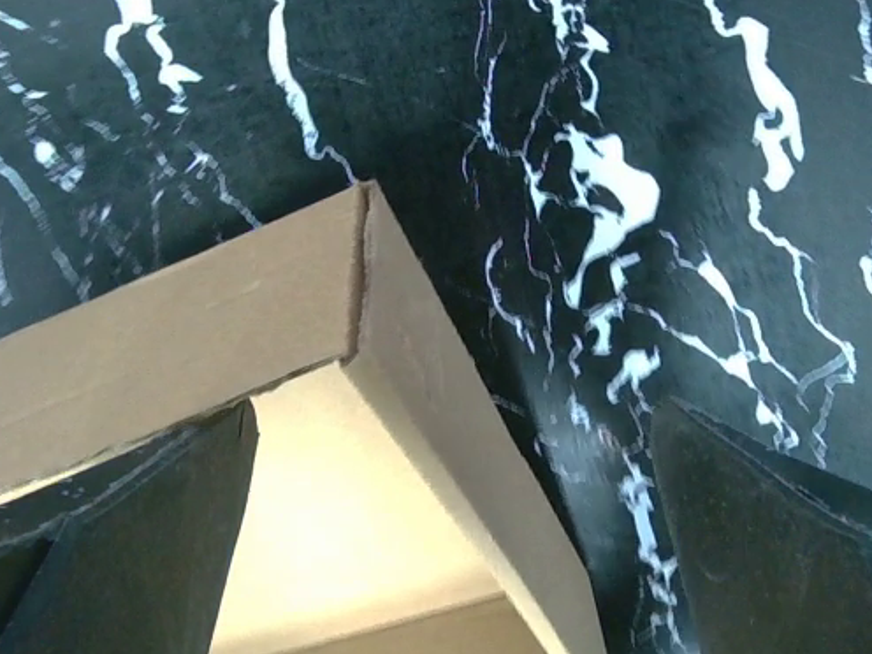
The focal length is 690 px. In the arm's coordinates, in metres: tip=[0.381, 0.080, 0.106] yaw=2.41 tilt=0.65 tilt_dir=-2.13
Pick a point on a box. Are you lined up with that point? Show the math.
Box: at (406, 572)
Where the gripper would land if lowered straight down: (487, 319)
Offset right in the picture ≈ -0.031 m
Offset up in the picture ≈ -0.102 m
Picture right, in the arm's axes = (cos(yaw), sin(yaw)) = (cos(2.41), sin(2.41)) = (-0.744, 0.668)
Picture up, in the arm's axes = (-sin(yaw), cos(yaw)) = (-0.668, -0.744)
Move = offset right * picture right + offset up * picture up = -0.031 * (-0.744, 0.668) + (-0.102) * (-0.668, -0.744) = (0.091, 0.055) m
Goal = tip + move = (0.381, 0.080) + (0.091, 0.055) = (0.472, 0.135) m
Distance to move = sqrt(0.091^2 + 0.055^2) = 0.106 m
Lined up (within 0.02 m)? 0.106 >= 0.02, so no
